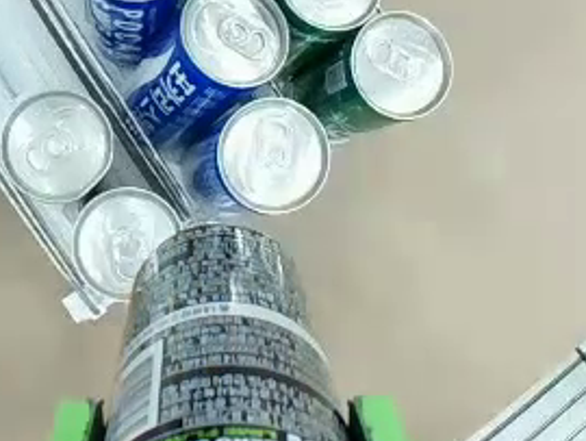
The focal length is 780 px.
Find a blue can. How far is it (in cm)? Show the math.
Pixel: (231, 51)
Edges: (179, 28), (235, 100)
Size in pixels = √((235 − 179)² + (100 − 28)²) = 91 px
True size ≈ 4.0 cm
Depth = focal length × true size / size in pixels = 780 × 4.0 / 91 = 34.3 cm
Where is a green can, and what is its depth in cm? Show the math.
Pixel: (389, 77)
Edges: (349, 42), (411, 121)
Size in pixels = √((411 − 349)² + (121 − 42)²) = 100 px
True size ≈ 4.7 cm
Depth = focal length × true size / size in pixels = 780 × 4.7 / 100 = 36.7 cm
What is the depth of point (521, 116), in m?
0.522
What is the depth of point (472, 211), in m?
0.513
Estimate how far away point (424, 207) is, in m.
0.507
